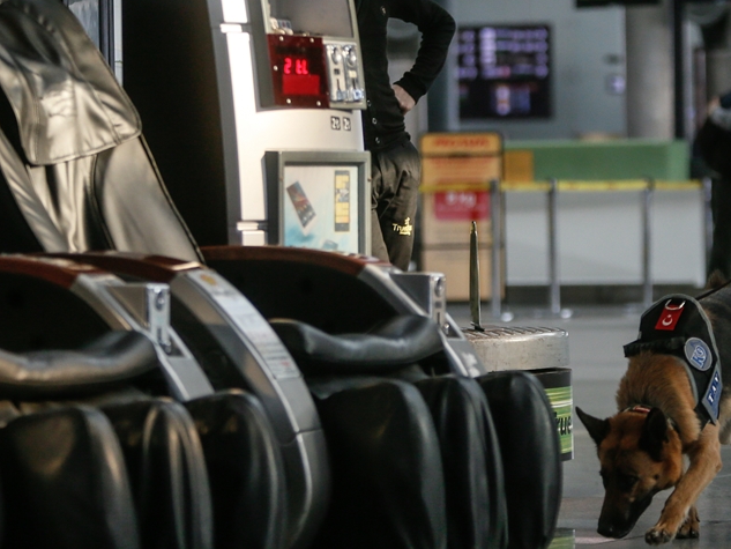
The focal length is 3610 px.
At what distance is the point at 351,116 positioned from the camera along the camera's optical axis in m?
8.94

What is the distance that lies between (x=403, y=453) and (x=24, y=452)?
3.00 feet

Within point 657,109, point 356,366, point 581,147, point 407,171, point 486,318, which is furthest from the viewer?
point 657,109

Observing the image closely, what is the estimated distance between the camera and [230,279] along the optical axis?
694 centimetres

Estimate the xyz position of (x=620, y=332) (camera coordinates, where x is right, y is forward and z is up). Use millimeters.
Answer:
(1438, 20347, -326)

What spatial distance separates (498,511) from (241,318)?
0.56 meters

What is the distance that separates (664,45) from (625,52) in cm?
122

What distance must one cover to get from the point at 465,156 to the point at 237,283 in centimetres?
1772

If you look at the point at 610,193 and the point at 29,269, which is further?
the point at 610,193

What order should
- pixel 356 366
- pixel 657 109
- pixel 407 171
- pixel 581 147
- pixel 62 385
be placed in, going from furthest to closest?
pixel 657 109, pixel 581 147, pixel 407 171, pixel 356 366, pixel 62 385

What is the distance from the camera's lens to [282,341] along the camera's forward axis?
19.7 feet

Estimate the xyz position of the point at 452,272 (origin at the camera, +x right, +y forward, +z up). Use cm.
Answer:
(59, 2450, 2)

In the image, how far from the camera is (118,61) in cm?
1048

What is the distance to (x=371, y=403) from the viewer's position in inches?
232

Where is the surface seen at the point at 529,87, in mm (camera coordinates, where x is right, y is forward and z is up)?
(2298, 50602, 2623)

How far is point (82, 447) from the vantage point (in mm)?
5028

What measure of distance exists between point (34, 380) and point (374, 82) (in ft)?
17.0

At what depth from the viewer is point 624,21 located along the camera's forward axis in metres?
48.5

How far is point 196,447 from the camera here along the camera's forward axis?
17.1 ft

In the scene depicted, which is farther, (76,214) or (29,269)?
(76,214)

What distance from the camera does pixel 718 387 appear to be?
7684 mm

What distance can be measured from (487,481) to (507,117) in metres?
44.8

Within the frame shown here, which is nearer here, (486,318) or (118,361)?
(118,361)
